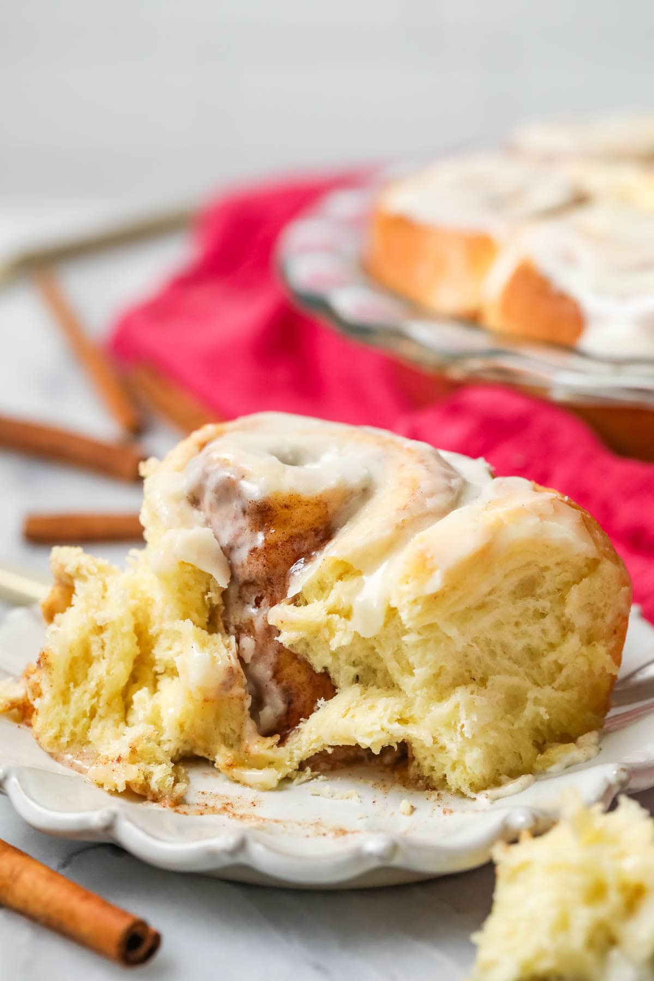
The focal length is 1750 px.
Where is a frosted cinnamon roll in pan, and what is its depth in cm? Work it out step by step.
Location: (458, 225)
Edge pixels: (374, 276), (550, 166)
Size in pixels = √((550 − 374)² + (276 − 166)²) = 208 px
Physical size ≈ 7.5 cm
Depth = focal length × physical size / size in pixels = 1750 × 7.5 / 208 = 63.1 cm
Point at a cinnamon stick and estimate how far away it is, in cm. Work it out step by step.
Location: (89, 352)
Edge pixels: (36, 270), (136, 431)
Size in pixels = √((136 − 36)² + (431 − 270)²) = 190 px
Physical size ≈ 7.3 cm
Depth = focal length × physical size / size in pixels = 1750 × 7.3 / 190 = 67.2 cm
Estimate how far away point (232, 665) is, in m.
0.431
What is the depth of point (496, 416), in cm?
55.6
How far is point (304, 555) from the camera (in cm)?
43.0
